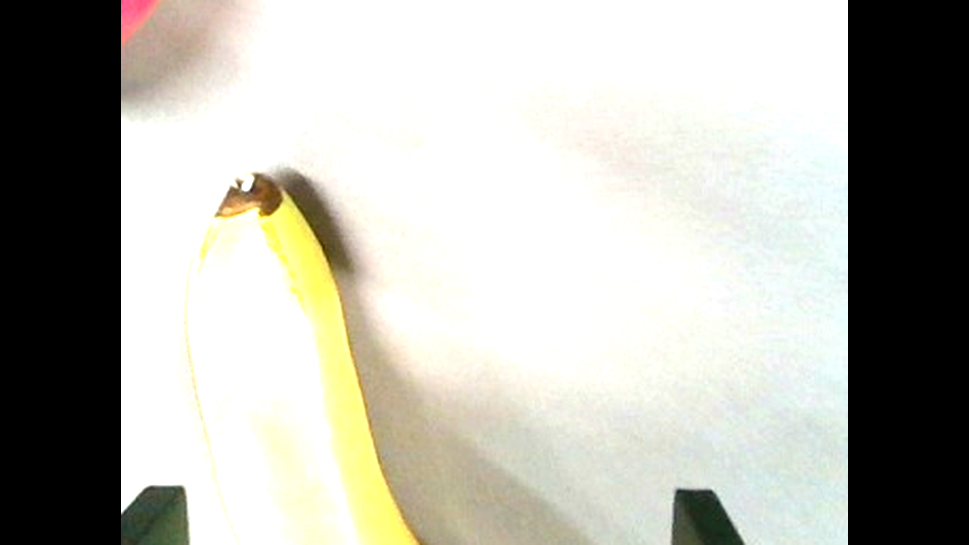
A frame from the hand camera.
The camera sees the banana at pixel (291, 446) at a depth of 0.200 metres.
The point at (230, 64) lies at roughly 0.203 metres from the camera.
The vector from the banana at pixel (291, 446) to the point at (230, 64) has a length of 0.095 metres.
